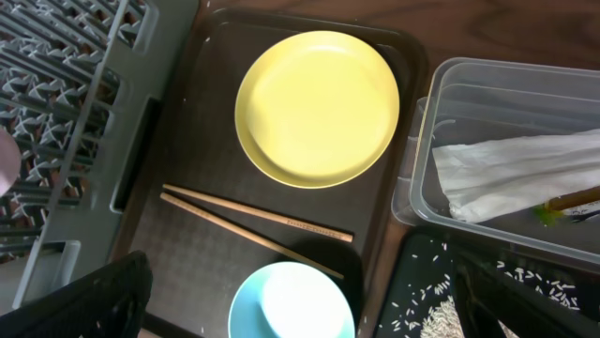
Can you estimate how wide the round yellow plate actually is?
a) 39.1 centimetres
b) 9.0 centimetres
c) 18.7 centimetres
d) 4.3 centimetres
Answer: c
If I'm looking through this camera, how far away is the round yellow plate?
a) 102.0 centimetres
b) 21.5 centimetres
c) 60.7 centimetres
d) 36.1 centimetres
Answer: d
